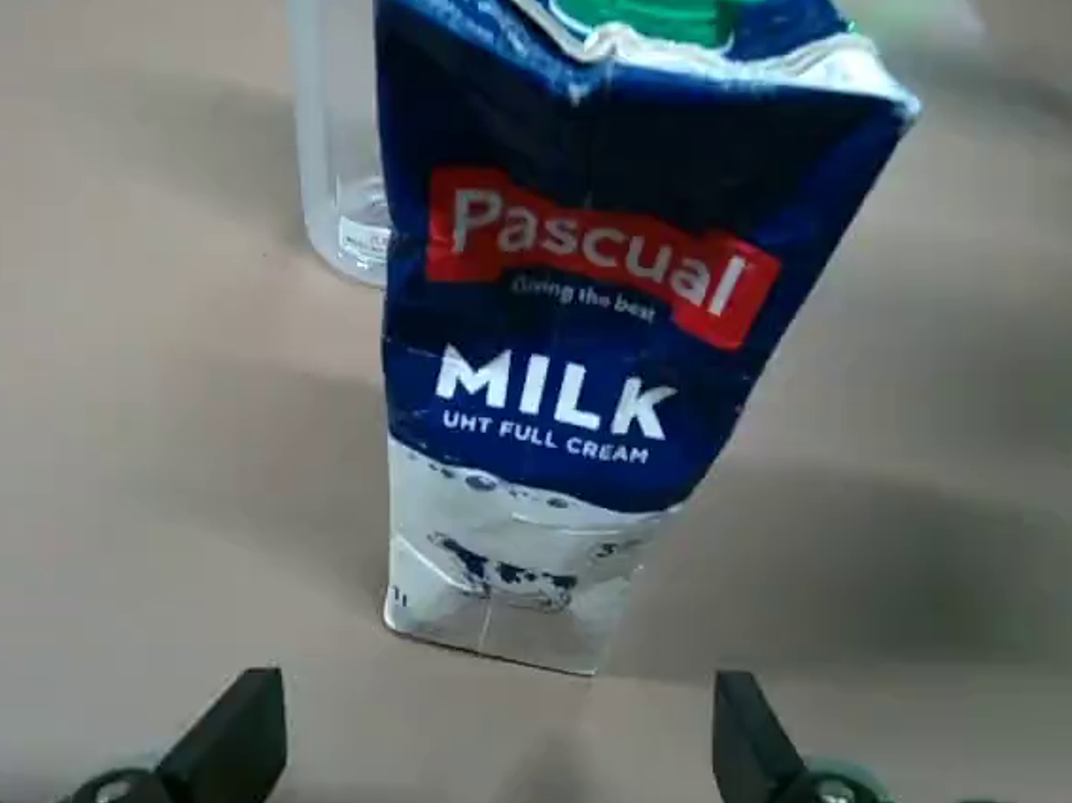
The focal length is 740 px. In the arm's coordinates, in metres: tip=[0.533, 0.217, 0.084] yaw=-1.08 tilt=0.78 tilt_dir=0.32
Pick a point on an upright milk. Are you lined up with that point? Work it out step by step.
Upright milk: at (600, 301)
Where the gripper would land, going straight down: (472, 771)
Error right in the picture: about 0.007 m
Error up in the picture: about 0.044 m
Picture right, in the arm's axes = (cos(yaw), sin(yaw)) = (cos(-1.08), sin(-1.08)) = (0.471, -0.882)
Picture up, in the arm's axes = (-sin(yaw), cos(yaw)) = (0.882, 0.471)
Move = error right * picture right + error up * picture up = 0.007 * (0.471, -0.882) + 0.044 * (0.882, 0.471) = (0.042, 0.015) m
Goal = tip + move = (0.533, 0.217) + (0.042, 0.015) = (0.575, 0.232) m
Distance to move = sqrt(0.042^2 + 0.015^2) = 0.045 m
Lined up (within 0.02 m)? 0.045 >= 0.02, so no
